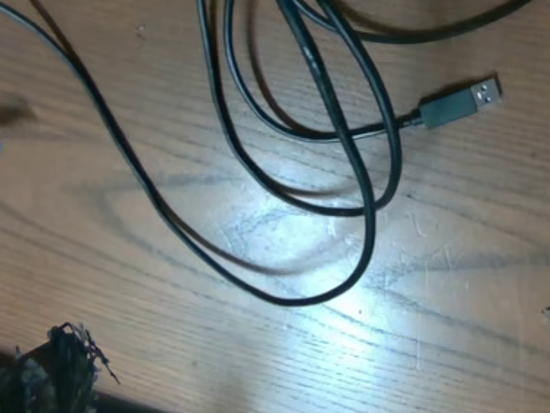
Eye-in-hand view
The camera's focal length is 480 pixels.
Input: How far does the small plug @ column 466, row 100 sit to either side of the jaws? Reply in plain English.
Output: Lining my fingers up with the small plug @ column 466, row 100 takes a sideways move of 7.5 cm to the right.
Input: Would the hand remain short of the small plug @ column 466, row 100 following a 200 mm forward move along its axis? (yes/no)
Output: No
